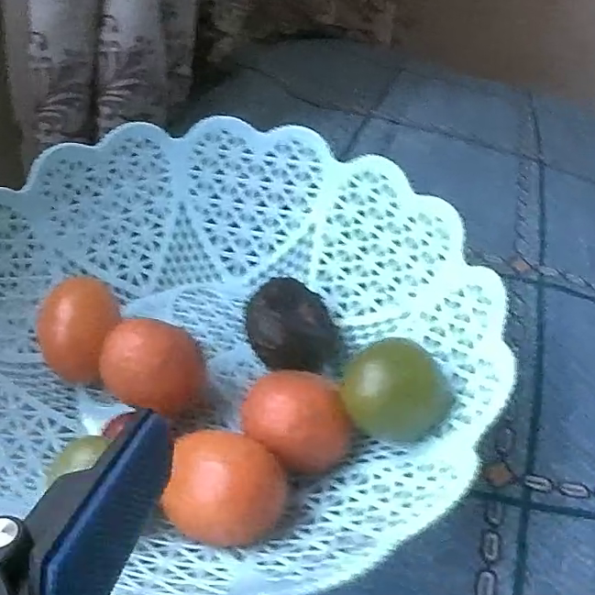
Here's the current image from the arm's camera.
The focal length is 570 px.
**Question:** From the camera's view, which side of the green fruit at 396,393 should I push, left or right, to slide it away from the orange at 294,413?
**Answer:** left

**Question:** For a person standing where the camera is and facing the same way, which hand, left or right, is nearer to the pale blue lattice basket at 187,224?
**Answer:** left

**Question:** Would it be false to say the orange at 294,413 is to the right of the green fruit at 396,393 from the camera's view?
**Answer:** yes

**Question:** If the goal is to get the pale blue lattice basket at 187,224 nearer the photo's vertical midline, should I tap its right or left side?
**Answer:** left

